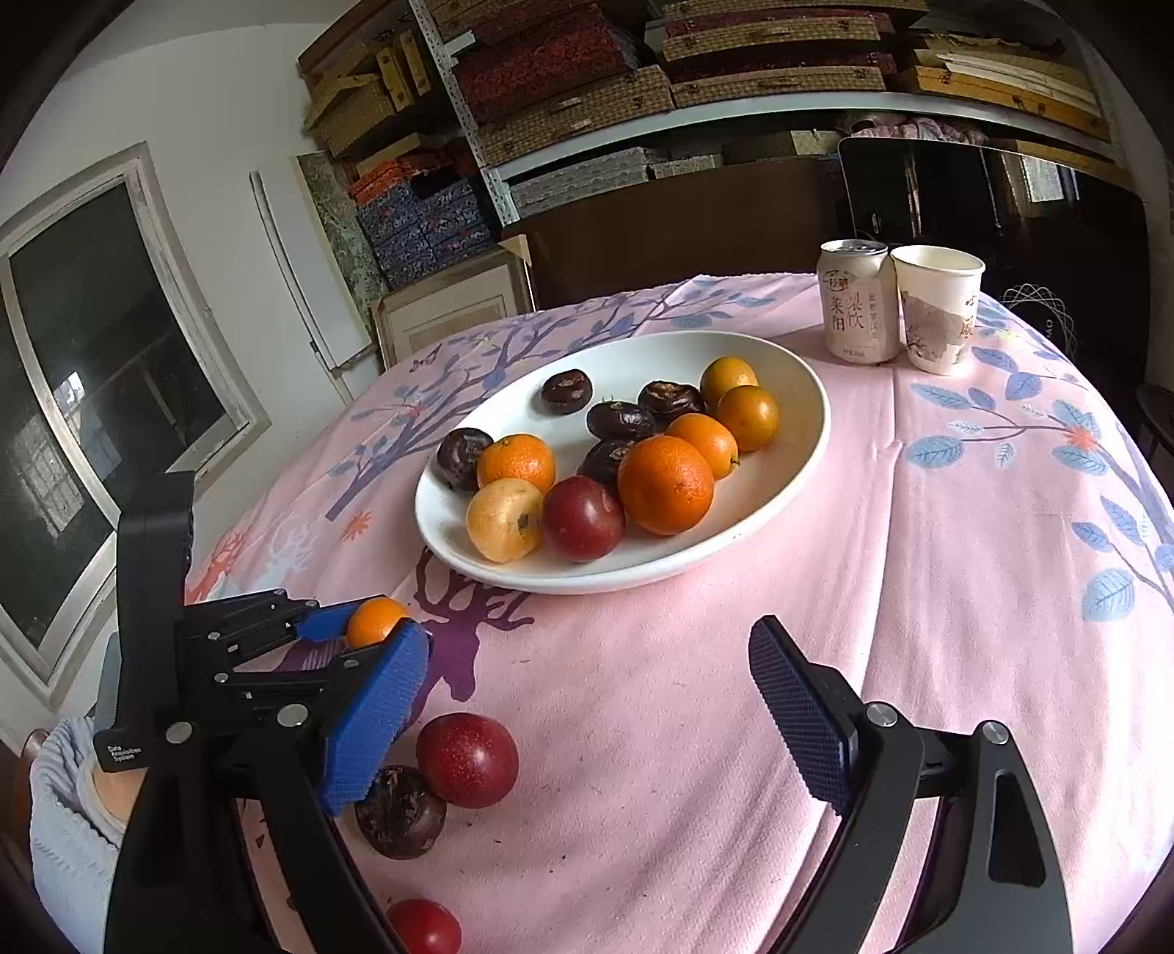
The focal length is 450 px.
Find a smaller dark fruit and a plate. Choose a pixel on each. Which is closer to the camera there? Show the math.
Smaller dark fruit: pixel (458, 455), depth ≈ 27.9 cm
Plate: pixel (768, 478), depth ≈ 22.1 cm
Compare the depths: 22.1 < 27.9
Closer: plate
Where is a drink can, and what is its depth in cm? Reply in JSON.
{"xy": [858, 276], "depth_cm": 24.7}
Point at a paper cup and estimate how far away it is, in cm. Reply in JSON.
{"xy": [939, 279], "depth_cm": 19.9}
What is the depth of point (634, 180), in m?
0.964
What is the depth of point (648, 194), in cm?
93.6
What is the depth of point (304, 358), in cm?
122.7
